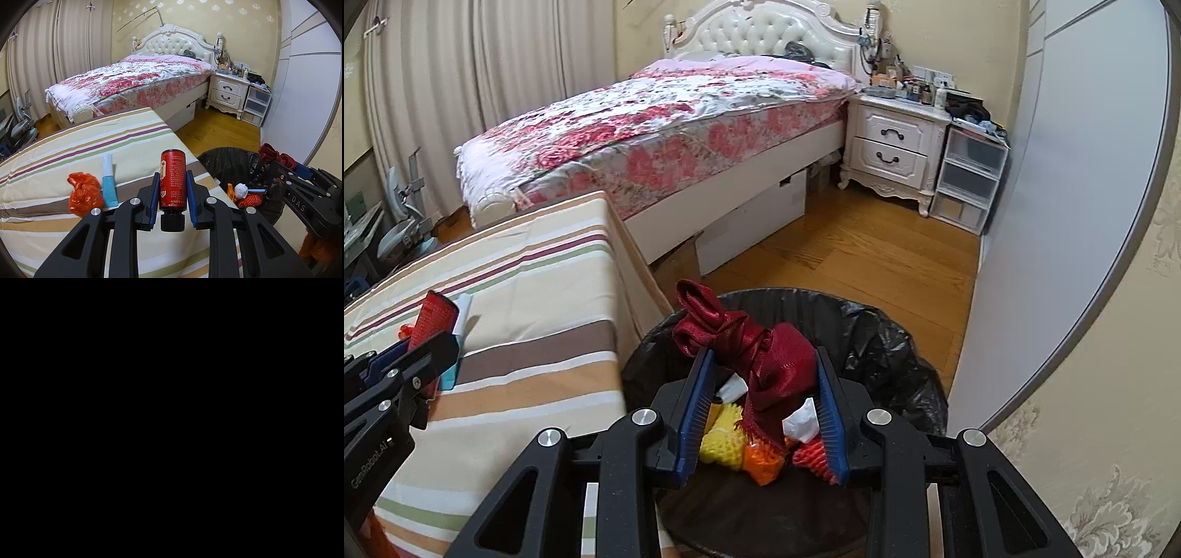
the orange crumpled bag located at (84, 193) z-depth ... 132 mm
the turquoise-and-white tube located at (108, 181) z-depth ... 181 mm
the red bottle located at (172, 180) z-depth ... 98 mm
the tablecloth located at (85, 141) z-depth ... 267 mm
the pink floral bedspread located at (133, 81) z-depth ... 687 mm
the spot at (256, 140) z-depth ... 1324 mm
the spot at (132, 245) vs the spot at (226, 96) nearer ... the spot at (132, 245)
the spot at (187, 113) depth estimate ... 1403 mm
